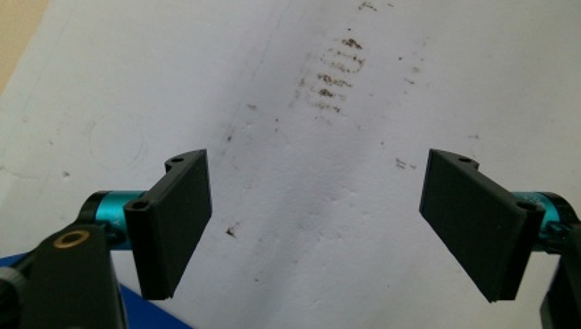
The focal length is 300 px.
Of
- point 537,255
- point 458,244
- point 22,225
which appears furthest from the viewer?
point 22,225

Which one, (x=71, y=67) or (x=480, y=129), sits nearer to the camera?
(x=480, y=129)

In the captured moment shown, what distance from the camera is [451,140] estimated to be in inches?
8.94

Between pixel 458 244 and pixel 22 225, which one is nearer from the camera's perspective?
pixel 458 244

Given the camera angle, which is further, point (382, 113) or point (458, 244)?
point (382, 113)

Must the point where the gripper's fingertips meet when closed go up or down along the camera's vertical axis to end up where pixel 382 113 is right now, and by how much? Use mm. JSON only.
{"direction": "up", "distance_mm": 48}

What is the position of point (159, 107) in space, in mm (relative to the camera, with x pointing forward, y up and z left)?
(251, 48, 111)

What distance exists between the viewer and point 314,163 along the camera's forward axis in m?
0.235

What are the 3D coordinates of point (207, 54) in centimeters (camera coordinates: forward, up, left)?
(24.9, 9.3, 7.0)

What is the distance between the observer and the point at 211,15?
0.824ft

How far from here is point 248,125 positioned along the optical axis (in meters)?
0.242

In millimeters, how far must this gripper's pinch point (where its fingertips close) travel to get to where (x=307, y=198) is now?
122

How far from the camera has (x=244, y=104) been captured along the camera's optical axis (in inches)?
9.59

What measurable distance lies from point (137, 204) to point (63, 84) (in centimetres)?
26.2

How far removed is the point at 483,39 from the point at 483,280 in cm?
22.0

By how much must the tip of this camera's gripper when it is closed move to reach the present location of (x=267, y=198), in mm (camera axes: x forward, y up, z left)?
(124, -19, 28)

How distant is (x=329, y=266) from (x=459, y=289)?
9.8 cm

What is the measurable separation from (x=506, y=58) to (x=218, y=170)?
0.242 metres

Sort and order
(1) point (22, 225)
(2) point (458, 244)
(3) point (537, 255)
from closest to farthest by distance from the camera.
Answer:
(2) point (458, 244) < (3) point (537, 255) < (1) point (22, 225)

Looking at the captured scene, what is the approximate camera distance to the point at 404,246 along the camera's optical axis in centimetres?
22.6

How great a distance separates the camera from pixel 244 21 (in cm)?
24.8

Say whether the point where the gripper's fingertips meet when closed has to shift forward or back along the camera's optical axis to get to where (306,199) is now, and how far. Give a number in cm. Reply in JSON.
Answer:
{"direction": "forward", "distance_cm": 12.1}

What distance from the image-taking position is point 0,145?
0.263m

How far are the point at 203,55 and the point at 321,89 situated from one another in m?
0.104

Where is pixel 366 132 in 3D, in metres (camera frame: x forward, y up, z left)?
(0.233, 0.025, -0.059)

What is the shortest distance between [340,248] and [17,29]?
1.138 ft

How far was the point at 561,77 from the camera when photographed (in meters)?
0.223
